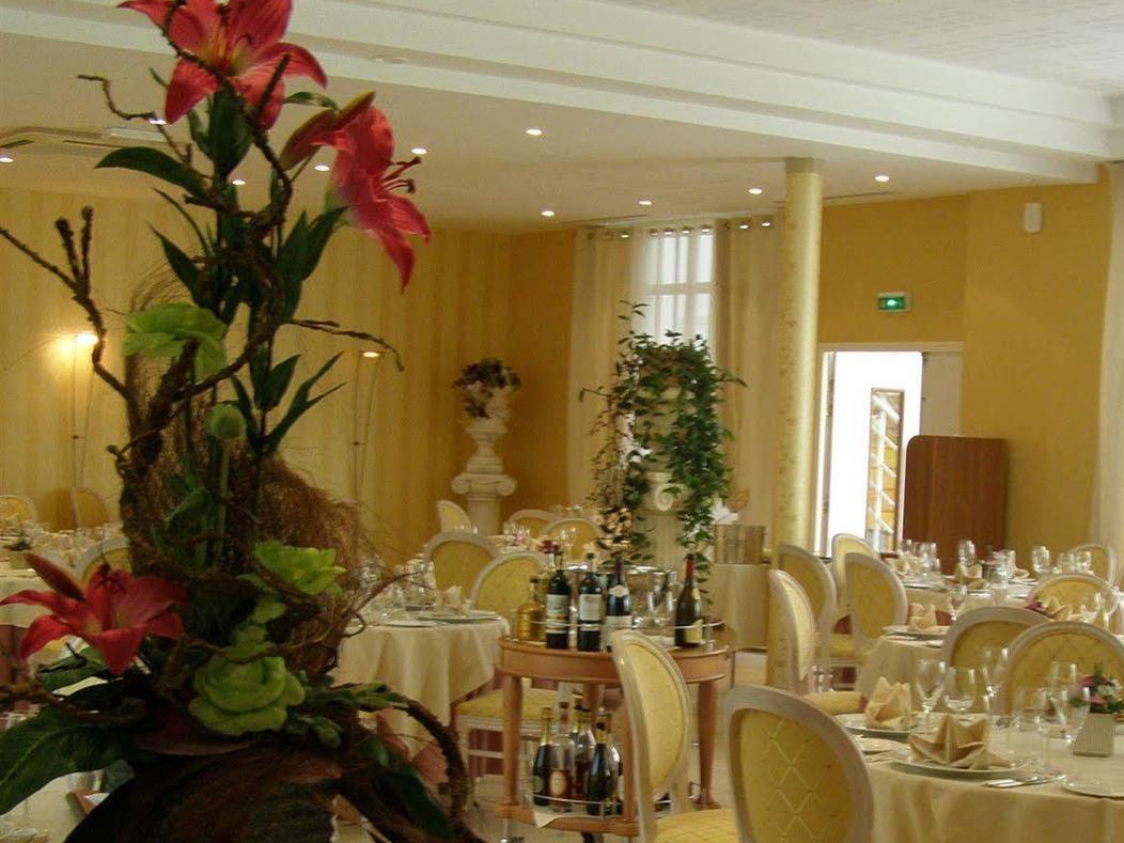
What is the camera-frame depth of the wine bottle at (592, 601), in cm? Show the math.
Edges: (591, 562), (590, 651)
True size across the view ≈ 31.5 cm
Size in the image = √((591 - 590)² + (651 - 562)²) = 89 px
Focal length ≈ 1850 px
Distance = focal length × true size / size in the image = 1850 × 31.5 / 89 = 654.8 cm
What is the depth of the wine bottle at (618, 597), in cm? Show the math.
Edges: (617, 553), (614, 634)
True size across the view ≈ 29.4 cm
Size in the image = √((617 - 614)² + (634 - 553)²) = 81 px
Distance = focal length × true size / size in the image = 1850 × 29.4 / 81 = 671.5 cm
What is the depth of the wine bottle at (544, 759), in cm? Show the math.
Edges: (547, 711), (541, 807)
True size across the view ≈ 32.4 cm
Size in the image = √((547 - 541)² + (807 - 711)²) = 96 px
Distance = focal length × true size / size in the image = 1850 × 32.4 / 96 = 624.4 cm
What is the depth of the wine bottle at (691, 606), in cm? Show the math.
Edges: (690, 552), (689, 649)
True size across the view ≈ 35.7 cm
Size in the image = √((690 - 689)² + (649 - 552)²) = 97 px
Distance = focal length × true size / size in the image = 1850 × 35.7 / 97 = 680.9 cm
